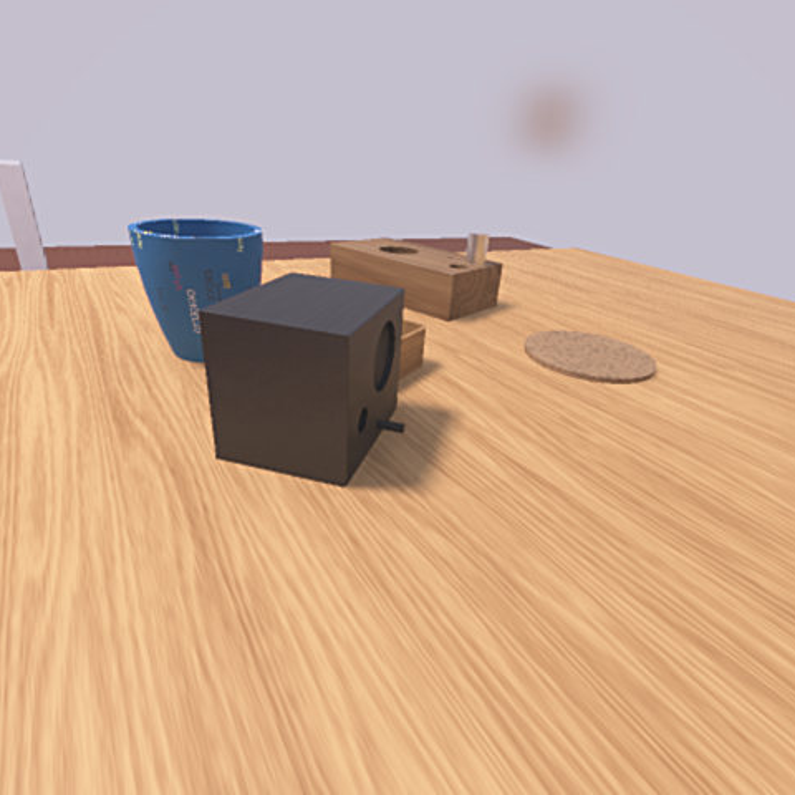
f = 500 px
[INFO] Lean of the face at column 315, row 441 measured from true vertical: 0 degrees
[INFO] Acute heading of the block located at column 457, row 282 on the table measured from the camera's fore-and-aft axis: 51 degrees
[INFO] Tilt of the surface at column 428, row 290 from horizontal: 90 degrees
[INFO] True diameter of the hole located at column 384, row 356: 32 mm
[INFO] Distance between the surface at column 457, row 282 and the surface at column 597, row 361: 125 mm
